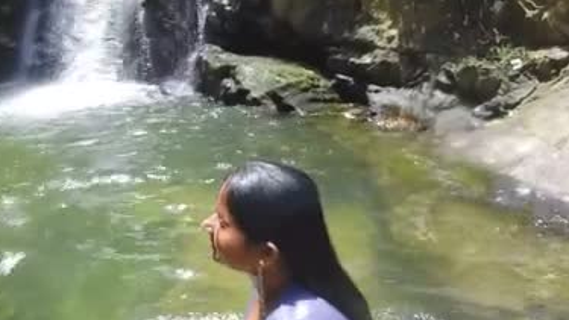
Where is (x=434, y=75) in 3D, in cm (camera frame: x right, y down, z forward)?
(191, -108, 997)

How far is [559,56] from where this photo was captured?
871cm

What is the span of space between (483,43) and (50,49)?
8.41 metres

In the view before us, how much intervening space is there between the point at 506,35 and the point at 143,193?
4839 millimetres

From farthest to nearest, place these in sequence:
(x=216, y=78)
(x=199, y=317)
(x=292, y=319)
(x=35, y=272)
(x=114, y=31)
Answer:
(x=114, y=31)
(x=216, y=78)
(x=35, y=272)
(x=199, y=317)
(x=292, y=319)

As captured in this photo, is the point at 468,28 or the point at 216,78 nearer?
the point at 468,28

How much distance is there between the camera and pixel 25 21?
51.2ft

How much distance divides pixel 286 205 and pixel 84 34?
43.7 feet

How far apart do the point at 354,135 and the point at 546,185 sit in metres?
2.95

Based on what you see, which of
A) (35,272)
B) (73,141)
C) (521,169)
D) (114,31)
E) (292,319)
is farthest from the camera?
(114,31)

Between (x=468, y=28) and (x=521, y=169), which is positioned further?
(x=468, y=28)

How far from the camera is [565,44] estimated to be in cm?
884

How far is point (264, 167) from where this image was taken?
1894 mm

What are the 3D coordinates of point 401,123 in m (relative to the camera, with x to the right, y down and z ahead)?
(1.43, -0.45, 9.62)

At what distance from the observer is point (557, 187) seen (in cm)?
687

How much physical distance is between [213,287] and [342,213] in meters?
1.81

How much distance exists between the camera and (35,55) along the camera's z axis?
14.9 meters

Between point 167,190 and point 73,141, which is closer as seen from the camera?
point 167,190

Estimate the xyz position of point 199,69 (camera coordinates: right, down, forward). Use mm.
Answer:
(-1329, -1429, 12501)

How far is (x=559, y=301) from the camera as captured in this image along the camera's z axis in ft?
16.7

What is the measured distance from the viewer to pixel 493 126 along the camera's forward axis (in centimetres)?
848

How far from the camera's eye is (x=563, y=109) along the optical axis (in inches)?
308

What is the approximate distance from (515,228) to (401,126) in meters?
3.42
